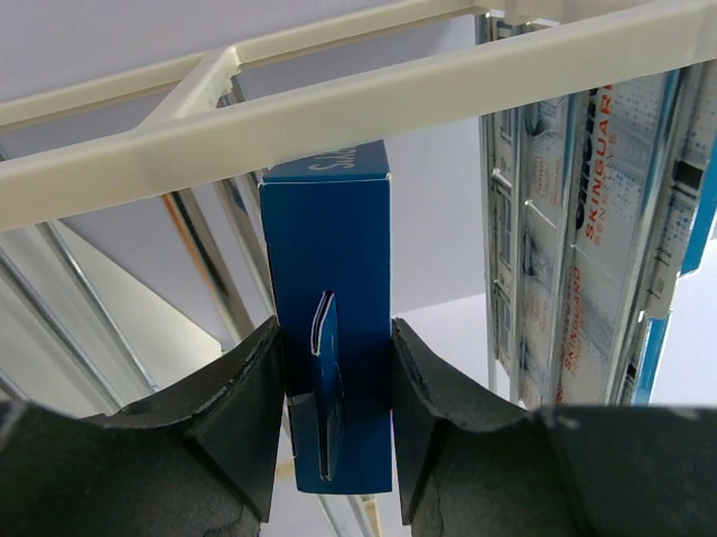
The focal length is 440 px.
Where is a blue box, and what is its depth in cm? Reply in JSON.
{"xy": [325, 201], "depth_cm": 11.2}
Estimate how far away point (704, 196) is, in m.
0.150
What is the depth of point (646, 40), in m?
0.119
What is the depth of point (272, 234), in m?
0.117
